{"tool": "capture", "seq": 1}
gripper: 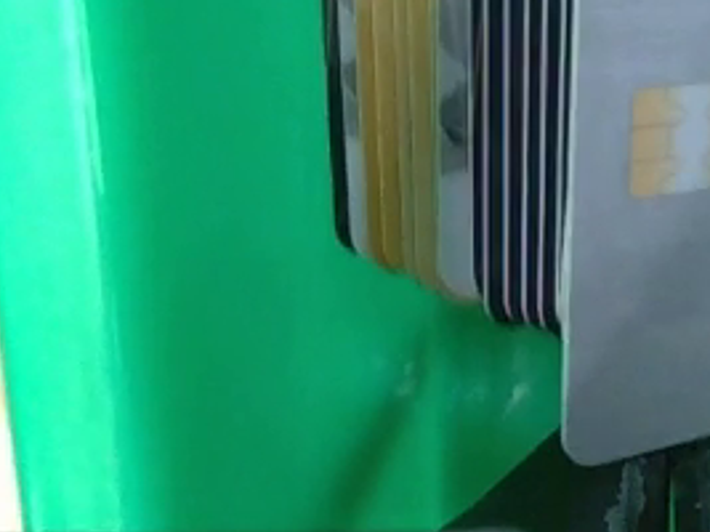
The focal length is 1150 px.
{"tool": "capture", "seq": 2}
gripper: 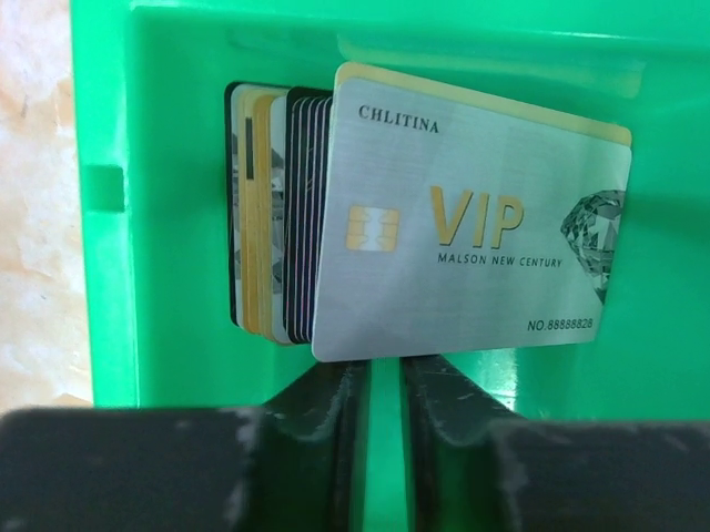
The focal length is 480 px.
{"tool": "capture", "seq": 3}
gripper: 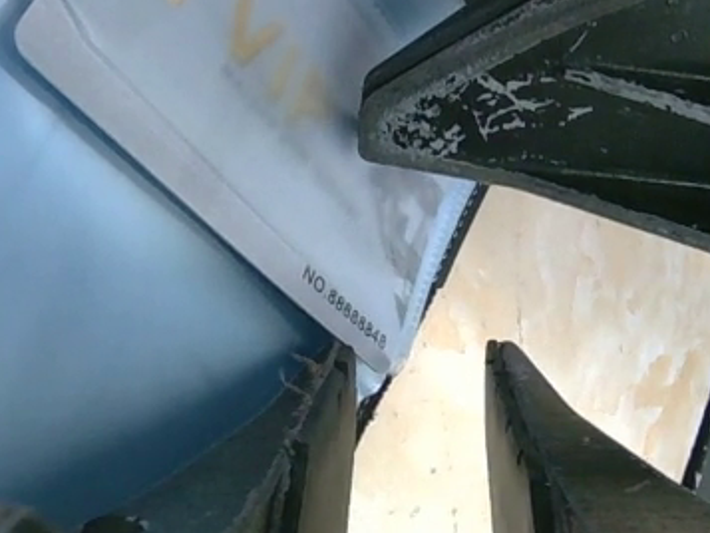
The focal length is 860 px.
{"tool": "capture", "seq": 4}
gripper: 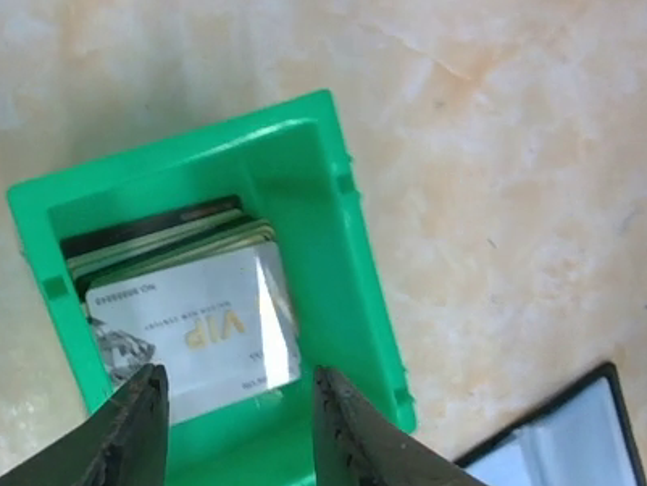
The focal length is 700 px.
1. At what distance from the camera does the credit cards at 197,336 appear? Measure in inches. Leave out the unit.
11.5
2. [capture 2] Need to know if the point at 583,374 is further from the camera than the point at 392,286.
yes
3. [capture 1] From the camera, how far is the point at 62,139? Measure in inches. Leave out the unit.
3.0
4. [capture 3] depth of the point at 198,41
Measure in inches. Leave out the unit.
4.9
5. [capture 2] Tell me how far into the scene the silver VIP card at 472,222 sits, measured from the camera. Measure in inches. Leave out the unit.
4.0
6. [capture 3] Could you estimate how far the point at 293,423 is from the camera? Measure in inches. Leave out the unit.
4.1
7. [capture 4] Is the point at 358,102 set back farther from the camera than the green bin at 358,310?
yes
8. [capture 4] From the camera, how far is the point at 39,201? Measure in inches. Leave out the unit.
8.4
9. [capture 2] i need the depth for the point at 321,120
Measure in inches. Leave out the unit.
3.5
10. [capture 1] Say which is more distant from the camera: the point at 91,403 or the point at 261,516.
point at 261,516
